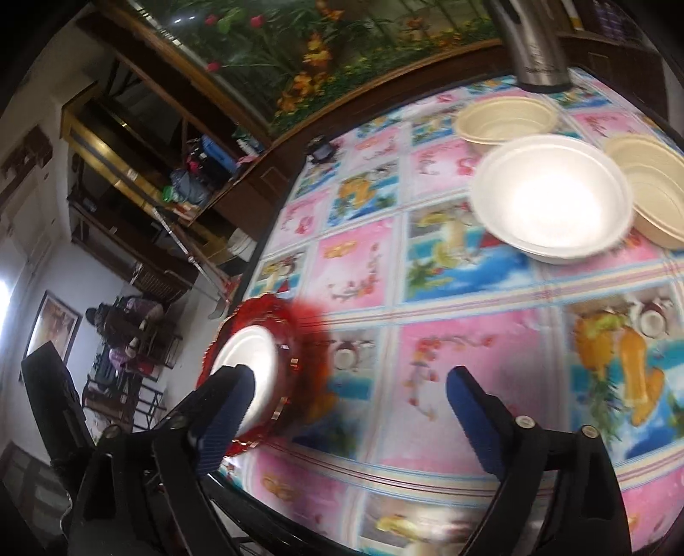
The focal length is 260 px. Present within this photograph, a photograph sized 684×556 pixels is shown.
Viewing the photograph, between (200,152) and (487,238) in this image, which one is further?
(200,152)

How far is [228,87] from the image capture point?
40.15 inches

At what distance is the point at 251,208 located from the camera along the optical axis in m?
1.551

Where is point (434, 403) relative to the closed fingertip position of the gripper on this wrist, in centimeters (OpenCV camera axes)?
(6.4, 4.6, 5.2)

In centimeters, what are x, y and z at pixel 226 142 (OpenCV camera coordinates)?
(-75.7, -93.8, 129.6)

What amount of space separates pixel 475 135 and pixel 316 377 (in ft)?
1.218

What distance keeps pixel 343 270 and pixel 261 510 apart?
0.300 m

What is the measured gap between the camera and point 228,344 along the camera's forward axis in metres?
0.300

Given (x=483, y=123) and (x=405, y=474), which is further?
(x=483, y=123)

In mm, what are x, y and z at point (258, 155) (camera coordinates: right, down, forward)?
(-548, -839, 1364)

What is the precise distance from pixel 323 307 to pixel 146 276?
4.155 meters

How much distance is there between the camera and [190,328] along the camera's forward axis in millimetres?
2617

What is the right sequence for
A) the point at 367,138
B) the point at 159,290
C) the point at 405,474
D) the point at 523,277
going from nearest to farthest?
the point at 405,474 < the point at 523,277 < the point at 367,138 < the point at 159,290

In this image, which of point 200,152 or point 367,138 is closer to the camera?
point 367,138

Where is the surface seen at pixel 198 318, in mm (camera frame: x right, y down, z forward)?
(-1687, 271, 2590)

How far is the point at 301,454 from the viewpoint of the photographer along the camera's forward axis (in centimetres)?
21.6

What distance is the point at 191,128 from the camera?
4.566 feet

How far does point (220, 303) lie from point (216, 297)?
0.231 meters

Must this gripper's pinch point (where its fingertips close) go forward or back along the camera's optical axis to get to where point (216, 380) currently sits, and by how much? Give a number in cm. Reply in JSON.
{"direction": "back", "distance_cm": 3.9}

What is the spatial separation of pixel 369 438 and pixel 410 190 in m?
0.299

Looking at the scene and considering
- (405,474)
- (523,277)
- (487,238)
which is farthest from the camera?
(487,238)

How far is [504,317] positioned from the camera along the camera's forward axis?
0.596ft

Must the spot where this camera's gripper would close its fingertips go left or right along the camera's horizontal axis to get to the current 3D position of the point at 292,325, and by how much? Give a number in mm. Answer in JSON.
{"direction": "left", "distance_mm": 60}

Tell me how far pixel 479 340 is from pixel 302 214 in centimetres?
39.5

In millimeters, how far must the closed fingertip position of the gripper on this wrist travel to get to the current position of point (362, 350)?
120

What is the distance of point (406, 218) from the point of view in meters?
0.303

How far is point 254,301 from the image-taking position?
32.8 centimetres
